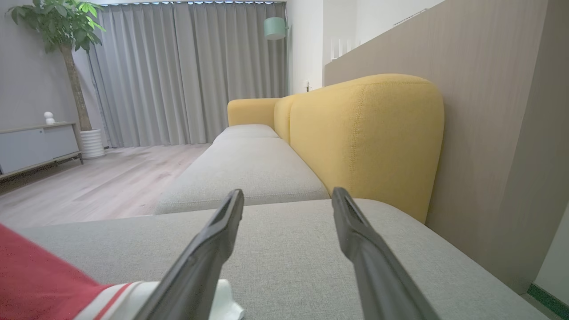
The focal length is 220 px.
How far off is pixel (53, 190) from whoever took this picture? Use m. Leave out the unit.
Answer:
1.71
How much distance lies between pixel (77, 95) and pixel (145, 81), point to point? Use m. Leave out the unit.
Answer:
0.89
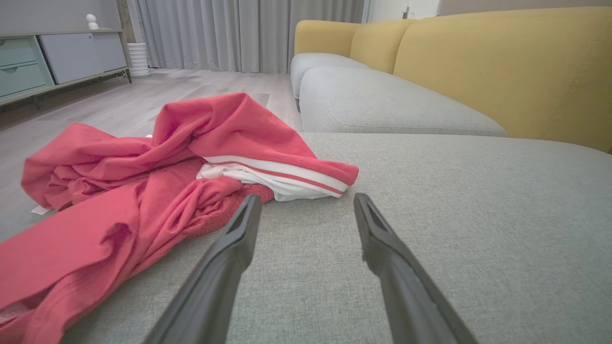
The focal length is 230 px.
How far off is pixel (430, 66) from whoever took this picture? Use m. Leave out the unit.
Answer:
1.14
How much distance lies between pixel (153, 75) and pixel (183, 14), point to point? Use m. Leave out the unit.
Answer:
0.93
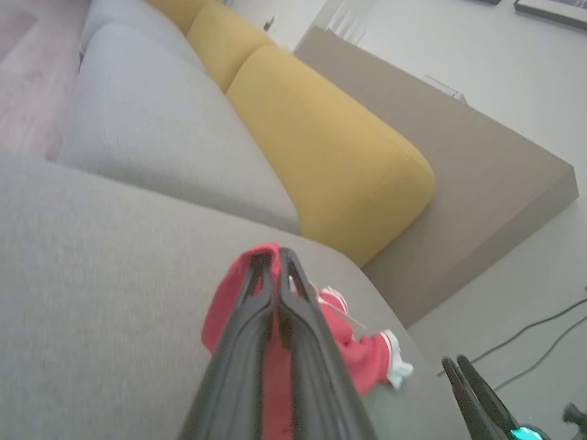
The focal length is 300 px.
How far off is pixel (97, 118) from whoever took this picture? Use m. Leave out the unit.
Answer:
0.57
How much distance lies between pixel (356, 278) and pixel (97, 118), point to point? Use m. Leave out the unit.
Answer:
0.65
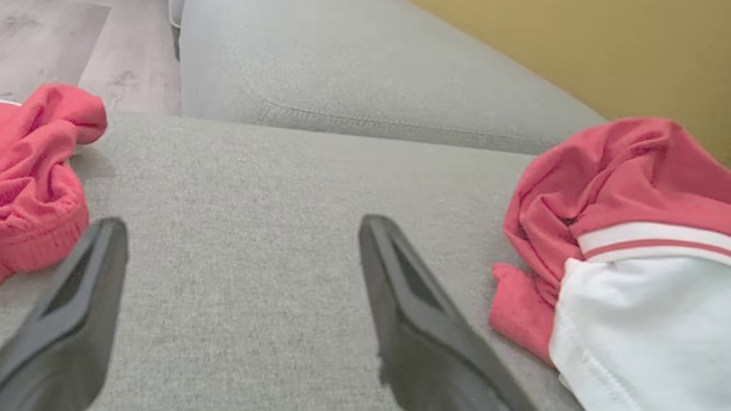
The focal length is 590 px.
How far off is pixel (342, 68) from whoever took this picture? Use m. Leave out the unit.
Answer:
0.73
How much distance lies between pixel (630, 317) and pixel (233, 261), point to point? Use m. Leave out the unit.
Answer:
0.17
